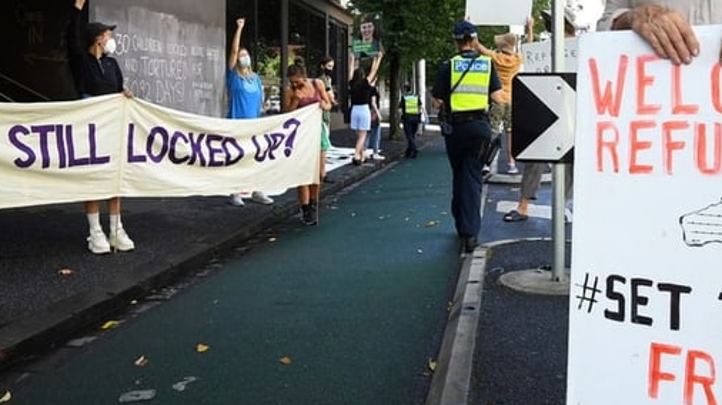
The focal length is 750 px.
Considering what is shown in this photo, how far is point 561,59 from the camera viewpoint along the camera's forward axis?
489cm

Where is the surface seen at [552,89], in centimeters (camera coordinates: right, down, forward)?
(107, -63, 410)

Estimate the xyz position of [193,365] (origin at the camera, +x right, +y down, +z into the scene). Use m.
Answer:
(-0.91, 0.88, 4.16)

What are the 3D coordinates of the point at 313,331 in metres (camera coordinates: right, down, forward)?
(-0.30, 0.80, 4.76)

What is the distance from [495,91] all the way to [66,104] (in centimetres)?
373

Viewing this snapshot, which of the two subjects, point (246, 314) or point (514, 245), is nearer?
point (246, 314)

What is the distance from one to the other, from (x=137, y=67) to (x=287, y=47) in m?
8.80

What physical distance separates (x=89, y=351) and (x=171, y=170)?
3.04m

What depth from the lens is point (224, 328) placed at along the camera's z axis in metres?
4.84

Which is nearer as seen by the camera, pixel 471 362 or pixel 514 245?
pixel 471 362

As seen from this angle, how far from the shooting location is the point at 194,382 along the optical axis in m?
3.92

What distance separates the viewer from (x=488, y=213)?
8.99 metres

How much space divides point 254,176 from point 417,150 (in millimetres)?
11882

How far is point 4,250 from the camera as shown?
6531 mm

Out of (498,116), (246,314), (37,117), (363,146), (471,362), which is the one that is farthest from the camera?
(363,146)

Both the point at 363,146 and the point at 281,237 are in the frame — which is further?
the point at 363,146

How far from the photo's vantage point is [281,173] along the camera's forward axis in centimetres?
847

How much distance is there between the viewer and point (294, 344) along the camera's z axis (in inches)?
178

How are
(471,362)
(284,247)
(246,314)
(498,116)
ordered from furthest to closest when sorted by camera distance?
(498,116), (284,247), (246,314), (471,362)

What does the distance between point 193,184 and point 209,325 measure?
2.85 meters

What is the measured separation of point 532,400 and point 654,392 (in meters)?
1.36

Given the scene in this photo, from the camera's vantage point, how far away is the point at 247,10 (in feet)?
59.7

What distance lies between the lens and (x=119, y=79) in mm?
7060
